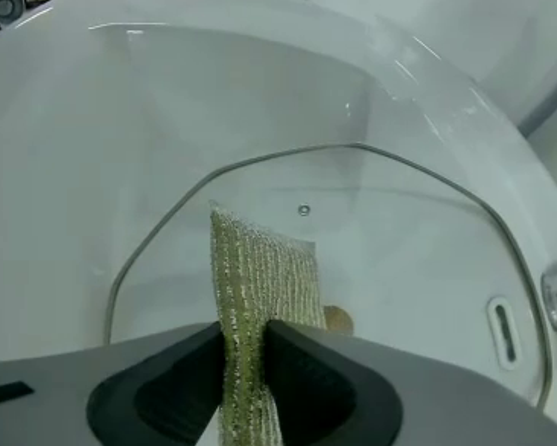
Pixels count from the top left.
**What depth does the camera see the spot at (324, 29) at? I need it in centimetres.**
About 29.1 centimetres.

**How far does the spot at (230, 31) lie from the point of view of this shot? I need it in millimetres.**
Maybe 194 millimetres.

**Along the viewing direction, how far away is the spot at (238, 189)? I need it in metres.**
Its depth is about 0.245 metres.

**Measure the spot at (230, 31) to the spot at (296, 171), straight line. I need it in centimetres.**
~17.7 centimetres

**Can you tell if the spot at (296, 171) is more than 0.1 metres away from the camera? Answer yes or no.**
Yes

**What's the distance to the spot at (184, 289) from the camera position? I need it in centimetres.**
Around 18.9 centimetres.

